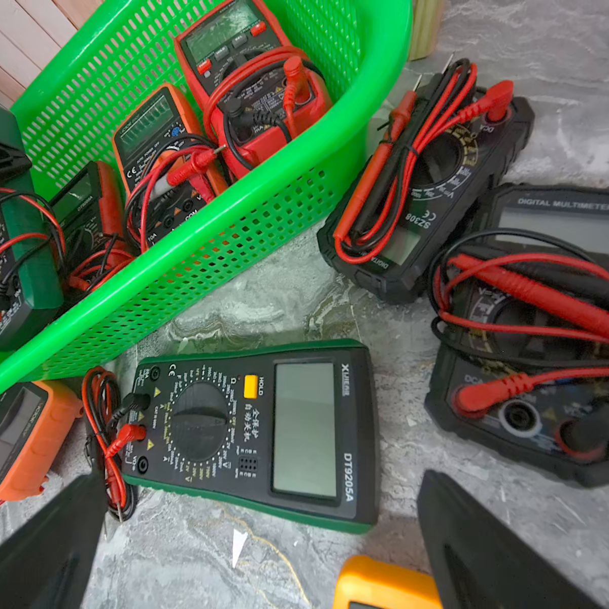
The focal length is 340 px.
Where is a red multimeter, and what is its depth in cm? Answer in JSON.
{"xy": [234, 49], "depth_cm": 25.5}
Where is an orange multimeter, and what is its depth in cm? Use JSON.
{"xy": [7, 442], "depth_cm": 26.4}
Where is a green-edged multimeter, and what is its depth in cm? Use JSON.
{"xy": [258, 421], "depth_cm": 19.7}
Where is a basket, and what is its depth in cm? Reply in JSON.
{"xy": [116, 60], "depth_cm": 31.2}
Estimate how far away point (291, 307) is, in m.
0.240
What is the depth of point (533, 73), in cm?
20.7
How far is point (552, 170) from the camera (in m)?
0.187
